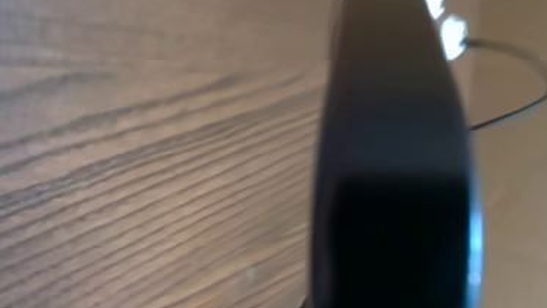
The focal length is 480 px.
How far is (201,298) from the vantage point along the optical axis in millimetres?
295

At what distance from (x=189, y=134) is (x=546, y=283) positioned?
913 mm

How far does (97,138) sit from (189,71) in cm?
6.2

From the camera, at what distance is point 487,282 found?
965 mm

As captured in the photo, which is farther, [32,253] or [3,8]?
[32,253]

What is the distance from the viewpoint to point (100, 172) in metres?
0.223

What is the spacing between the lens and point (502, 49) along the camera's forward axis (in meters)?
0.874

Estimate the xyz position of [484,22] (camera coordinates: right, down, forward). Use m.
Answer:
(0.418, -0.261, 0.883)

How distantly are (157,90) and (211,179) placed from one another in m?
0.066

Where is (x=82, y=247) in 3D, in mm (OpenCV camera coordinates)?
(-80, 40, 222)

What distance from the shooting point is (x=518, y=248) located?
0.919 m

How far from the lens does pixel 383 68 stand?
2.42 inches

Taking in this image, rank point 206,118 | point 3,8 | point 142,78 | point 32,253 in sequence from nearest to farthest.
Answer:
1. point 3,8
2. point 32,253
3. point 142,78
4. point 206,118

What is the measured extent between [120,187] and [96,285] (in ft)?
0.147

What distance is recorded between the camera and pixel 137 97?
233mm

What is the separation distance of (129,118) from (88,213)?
0.149 feet

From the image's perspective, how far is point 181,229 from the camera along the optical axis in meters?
0.271

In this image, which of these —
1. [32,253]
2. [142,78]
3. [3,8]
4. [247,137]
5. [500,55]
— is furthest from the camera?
[500,55]

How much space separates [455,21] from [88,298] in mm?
666

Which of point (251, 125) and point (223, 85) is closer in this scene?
point (223, 85)

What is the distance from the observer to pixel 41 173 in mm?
202

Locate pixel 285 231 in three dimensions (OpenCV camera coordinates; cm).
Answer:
(1.0, 5.8, 36.6)

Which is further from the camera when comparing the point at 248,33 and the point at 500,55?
the point at 500,55
